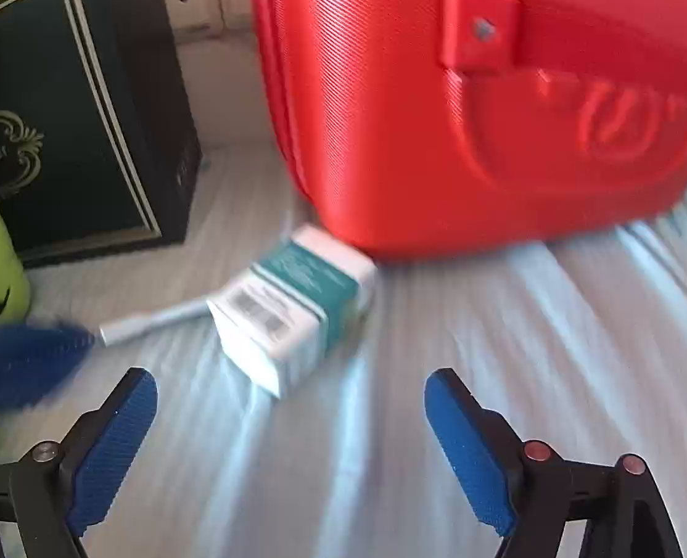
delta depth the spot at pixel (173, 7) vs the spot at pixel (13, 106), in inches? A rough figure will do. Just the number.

3

